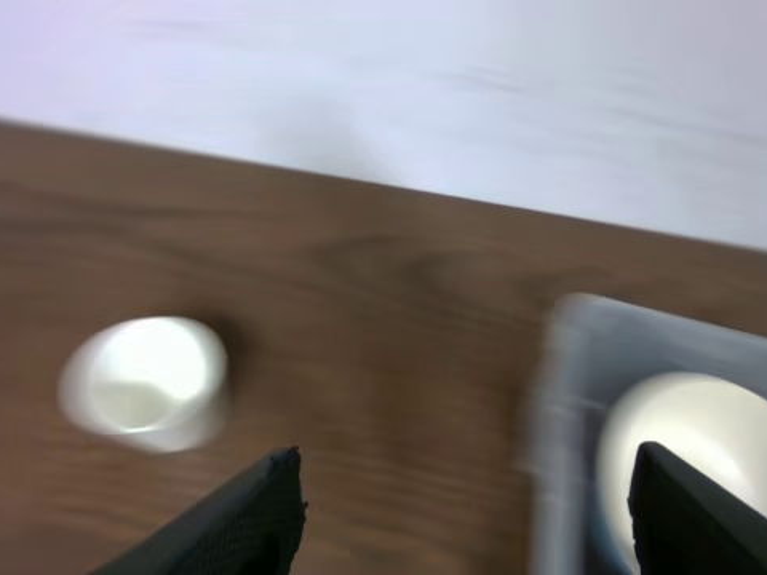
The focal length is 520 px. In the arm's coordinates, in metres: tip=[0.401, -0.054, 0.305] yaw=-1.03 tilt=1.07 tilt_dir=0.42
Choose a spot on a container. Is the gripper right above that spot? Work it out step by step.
Container: pixel (568, 398)
Spot straight below the gripper: below the picture
Gap right in the picture ≈ 0.110 m
Gap up in the picture ≈ 0.096 m
Picture right, in the arm's axes = (cos(yaw), sin(yaw)) = (cos(-1.03), sin(-1.03)) = (0.515, -0.857)
Picture up, in the arm's axes = (-sin(yaw), cos(yaw)) = (0.857, 0.515)
Move = gap right × picture right + gap up × picture up = 0.110 × (0.515, -0.857) + 0.096 × (0.857, 0.515) = (0.139, -0.045) m
New position = tip + move = (0.401, -0.054) + (0.139, -0.045) = (0.540, -0.099) m
Length of the move = √(0.139² + (-0.045)²) = 0.146 m
Lined up (within 0.02 m)? 0.146 ≥ 0.02, so no
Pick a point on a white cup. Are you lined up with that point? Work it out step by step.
White cup: pixel (144, 385)
Spot straight below the gripper: below the picture
Gap right in the picture ≈ -0.153 m
Gap up in the picture ≈ 0.112 m
Picture right, in the arm's axes = (cos(yaw), sin(yaw)) = (cos(-1.03), sin(-1.03)) = (0.515, -0.857)
Picture up, in the arm's axes = (-sin(yaw), cos(yaw)) = (0.857, 0.515)
Move = gap right × picture right + gap up × picture up = -0.153 × (0.515, -0.857) + 0.112 × (0.857, 0.515) = (0.017, 0.189) m
New position = tip + move = (0.401, -0.054) + (0.017, 0.189) = (0.418, 0.135) m
Length of the move = √(0.017² + 0.189²) = 0.190 m
Lined up (within 0.02 m)? 0.190 ≥ 0.02, so no
